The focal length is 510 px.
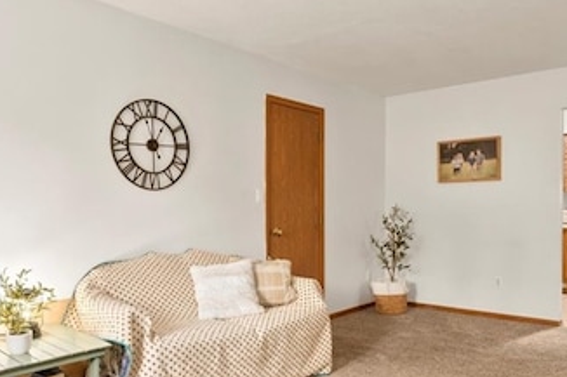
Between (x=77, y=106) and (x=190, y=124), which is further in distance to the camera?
(x=190, y=124)

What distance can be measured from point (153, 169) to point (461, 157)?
3.42m

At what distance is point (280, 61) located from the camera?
182 inches

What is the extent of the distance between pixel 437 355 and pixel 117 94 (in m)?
3.02

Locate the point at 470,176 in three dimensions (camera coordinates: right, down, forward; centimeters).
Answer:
(198, -12, 545)

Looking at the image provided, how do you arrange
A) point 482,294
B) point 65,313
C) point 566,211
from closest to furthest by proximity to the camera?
point 65,313 < point 482,294 < point 566,211

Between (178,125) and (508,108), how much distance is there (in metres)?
3.39

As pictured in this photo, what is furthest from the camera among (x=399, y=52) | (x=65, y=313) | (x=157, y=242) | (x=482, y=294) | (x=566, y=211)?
(x=566, y=211)

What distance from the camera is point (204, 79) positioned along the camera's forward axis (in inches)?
157

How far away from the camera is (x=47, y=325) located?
2919mm

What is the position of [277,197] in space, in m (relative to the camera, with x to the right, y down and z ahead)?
(-0.06, 0.09, 4.64)

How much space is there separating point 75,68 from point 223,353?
1.95 meters

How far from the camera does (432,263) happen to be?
569 cm

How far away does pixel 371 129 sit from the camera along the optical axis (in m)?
5.84

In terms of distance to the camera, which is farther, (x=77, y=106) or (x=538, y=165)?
(x=538, y=165)

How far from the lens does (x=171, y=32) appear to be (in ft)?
12.3

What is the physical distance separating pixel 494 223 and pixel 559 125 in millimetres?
1110

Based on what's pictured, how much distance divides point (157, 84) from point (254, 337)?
189 cm

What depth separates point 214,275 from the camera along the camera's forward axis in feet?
11.3

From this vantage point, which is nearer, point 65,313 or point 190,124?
point 65,313

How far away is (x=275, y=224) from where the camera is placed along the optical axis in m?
4.59

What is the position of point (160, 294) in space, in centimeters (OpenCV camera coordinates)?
(-78, 68, 323)

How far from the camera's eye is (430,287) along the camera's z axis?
569 cm
